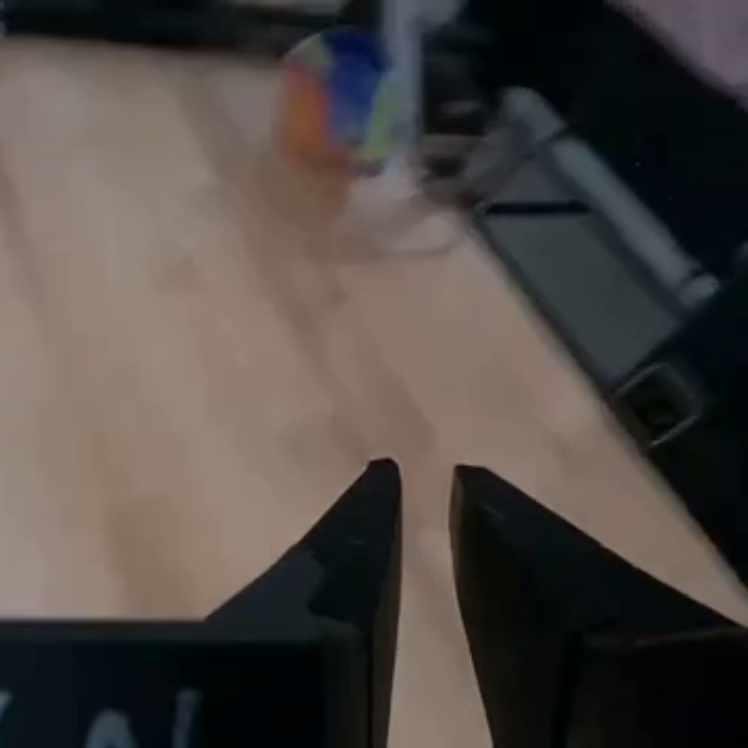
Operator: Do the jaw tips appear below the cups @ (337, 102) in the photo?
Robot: Yes.
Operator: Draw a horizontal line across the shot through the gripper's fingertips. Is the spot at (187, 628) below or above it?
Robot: In the shot, the spot at (187, 628) is below the gripper's fingertips.
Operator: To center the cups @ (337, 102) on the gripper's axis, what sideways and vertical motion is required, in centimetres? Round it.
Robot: To line the gripper up with the cups @ (337, 102) in its own frame, it should move 4 centimetres to the left and 8 centimetres up.
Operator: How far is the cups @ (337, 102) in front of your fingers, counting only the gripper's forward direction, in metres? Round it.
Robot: Around 0.40 metres forward.
